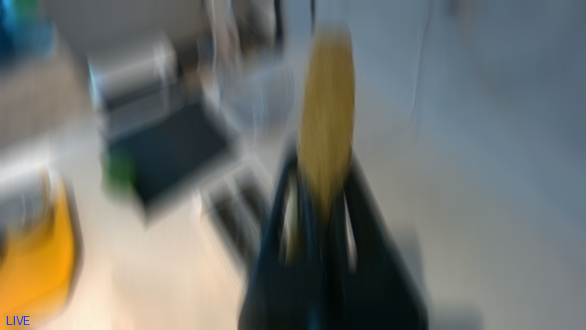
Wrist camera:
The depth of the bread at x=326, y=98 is 0.111 meters.
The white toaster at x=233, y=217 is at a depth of 0.461 meters.
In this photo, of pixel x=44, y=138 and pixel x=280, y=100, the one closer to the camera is pixel x=280, y=100.
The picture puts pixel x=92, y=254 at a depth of 0.607 meters.
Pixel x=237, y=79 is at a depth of 0.786 meters.
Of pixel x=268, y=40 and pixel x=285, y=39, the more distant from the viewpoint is pixel x=268, y=40.
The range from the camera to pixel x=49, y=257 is 0.603 meters.
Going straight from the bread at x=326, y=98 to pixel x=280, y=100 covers 0.680 meters.
